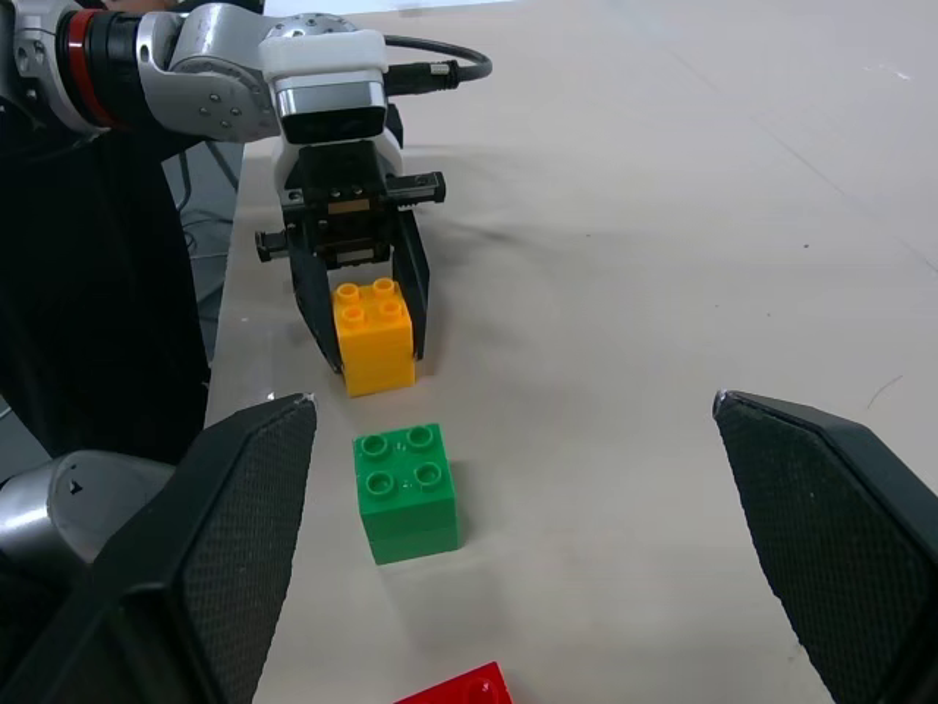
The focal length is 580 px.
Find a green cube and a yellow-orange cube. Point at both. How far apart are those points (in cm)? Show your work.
Green cube: pixel (406, 492), depth ≈ 18.4 cm
Yellow-orange cube: pixel (370, 336), depth ≈ 23.7 cm
Difference across the image ≈ 5.4 cm
Depth difference = 23.7 − 18.4 = 5.3 cm
Distance = √(difference across the image² + depth difference²) = √(5.4² + 5.3²) = 7.6 cm
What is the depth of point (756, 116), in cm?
43.7
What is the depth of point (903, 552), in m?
0.060
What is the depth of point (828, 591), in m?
0.072
